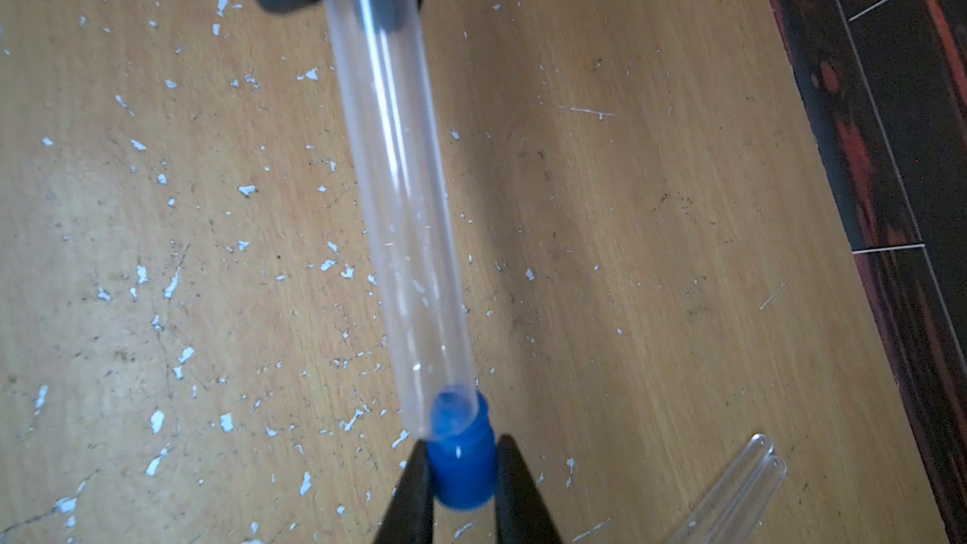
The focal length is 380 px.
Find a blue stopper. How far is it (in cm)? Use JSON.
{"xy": [461, 454], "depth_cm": 8.3}
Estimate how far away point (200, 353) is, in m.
0.189
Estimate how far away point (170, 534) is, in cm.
17.4
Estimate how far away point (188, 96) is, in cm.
20.6
